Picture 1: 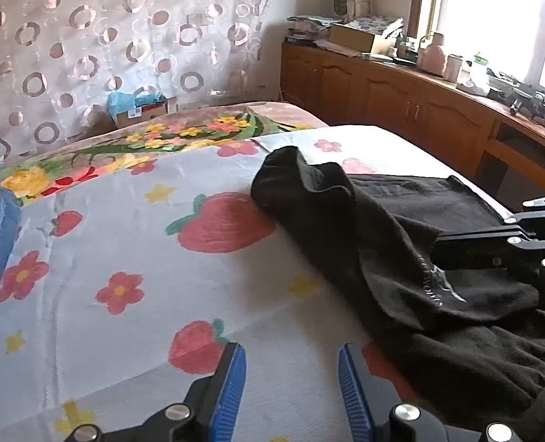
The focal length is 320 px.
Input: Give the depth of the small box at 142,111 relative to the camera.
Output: roughly 62.5 inches
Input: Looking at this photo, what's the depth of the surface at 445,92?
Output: roughly 44.4 inches
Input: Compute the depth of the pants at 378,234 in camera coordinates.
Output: roughly 7.3 inches
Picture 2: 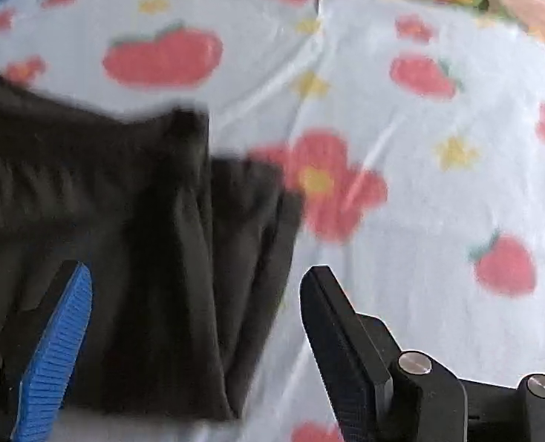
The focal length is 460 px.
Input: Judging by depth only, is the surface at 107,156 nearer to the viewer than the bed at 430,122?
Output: yes
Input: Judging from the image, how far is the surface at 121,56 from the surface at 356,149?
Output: roughly 6.4 inches
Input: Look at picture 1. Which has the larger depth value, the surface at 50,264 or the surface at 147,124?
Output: the surface at 147,124
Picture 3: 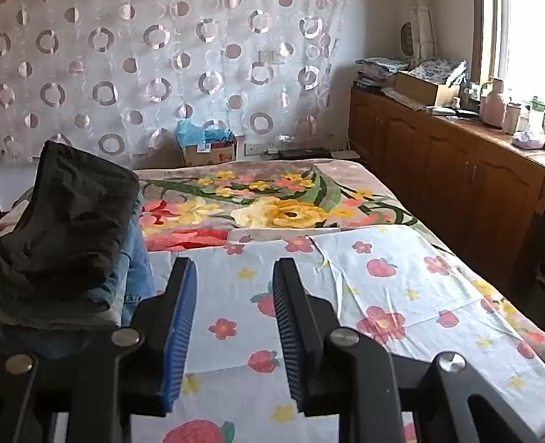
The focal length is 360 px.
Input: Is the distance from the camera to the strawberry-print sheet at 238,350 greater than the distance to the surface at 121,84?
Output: no
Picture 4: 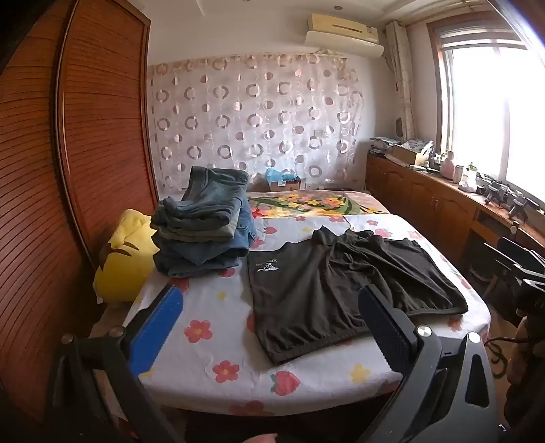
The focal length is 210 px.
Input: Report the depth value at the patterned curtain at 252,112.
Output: roughly 73.4 inches
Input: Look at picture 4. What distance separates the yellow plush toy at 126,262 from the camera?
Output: roughly 19.9 inches
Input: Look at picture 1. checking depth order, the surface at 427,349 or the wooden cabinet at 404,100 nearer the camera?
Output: the surface at 427,349
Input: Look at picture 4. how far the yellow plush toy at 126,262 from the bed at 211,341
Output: roughly 16.9 inches
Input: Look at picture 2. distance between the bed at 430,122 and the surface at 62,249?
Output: roughly 7.9 inches
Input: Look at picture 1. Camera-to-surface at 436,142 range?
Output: roughly 49.4 inches
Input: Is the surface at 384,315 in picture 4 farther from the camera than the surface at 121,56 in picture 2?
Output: no
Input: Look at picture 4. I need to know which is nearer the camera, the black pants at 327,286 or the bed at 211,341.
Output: the bed
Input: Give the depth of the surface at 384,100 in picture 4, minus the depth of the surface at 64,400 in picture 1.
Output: 68.0 inches
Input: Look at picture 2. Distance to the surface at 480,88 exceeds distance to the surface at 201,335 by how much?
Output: roughly 4.9 inches
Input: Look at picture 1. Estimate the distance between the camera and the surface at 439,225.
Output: roughly 9.7 inches
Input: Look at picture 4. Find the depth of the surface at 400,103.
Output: roughly 65.0 inches
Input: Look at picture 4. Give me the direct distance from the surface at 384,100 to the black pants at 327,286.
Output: roughly 98.5 inches
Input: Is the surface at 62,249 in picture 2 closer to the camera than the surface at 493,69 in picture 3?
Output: yes
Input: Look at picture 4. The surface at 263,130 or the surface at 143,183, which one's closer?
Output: the surface at 143,183
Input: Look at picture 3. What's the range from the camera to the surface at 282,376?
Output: roughly 14.4 inches
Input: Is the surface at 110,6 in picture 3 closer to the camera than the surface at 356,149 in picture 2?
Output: no
